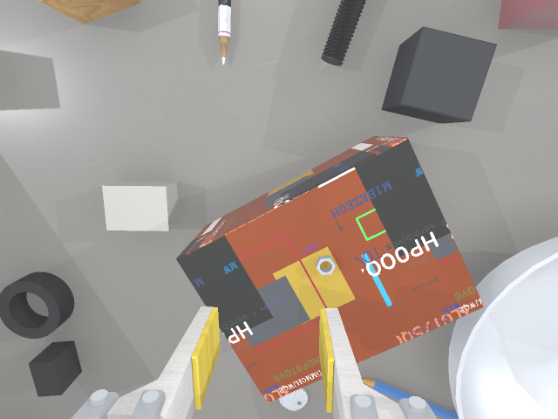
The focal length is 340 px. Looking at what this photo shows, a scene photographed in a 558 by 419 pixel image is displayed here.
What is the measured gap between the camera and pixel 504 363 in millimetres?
285

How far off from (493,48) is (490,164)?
90 millimetres

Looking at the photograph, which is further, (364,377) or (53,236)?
(364,377)

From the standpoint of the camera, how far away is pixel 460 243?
26.9 centimetres

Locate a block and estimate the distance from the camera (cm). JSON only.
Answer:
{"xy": [140, 205], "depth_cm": 24.4}

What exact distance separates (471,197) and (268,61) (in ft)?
0.603

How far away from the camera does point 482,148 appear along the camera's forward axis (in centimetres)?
25.3

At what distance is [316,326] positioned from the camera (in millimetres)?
204

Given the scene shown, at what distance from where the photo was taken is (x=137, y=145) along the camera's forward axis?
0.259m

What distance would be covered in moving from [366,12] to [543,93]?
0.140 metres

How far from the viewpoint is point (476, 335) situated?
27.8 centimetres

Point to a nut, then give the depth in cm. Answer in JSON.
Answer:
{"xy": [327, 270], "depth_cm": 19.4}

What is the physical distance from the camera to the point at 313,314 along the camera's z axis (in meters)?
0.203

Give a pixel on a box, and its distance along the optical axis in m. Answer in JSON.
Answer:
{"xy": [369, 248], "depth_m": 0.193}

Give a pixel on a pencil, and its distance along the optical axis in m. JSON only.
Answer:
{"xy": [402, 394], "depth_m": 0.293}

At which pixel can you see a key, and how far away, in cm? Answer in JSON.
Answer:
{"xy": [294, 400], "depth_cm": 30.1}

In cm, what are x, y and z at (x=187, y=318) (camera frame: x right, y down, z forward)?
(-7.9, 9.3, 29.0)

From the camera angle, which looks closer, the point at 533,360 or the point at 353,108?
the point at 353,108

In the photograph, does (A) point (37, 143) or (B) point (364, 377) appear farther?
(B) point (364, 377)

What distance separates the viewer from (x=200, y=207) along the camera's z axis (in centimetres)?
26.8

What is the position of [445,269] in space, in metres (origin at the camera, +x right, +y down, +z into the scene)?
(0.095, 0.034, 0.194)

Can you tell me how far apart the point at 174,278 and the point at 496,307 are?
0.867 feet
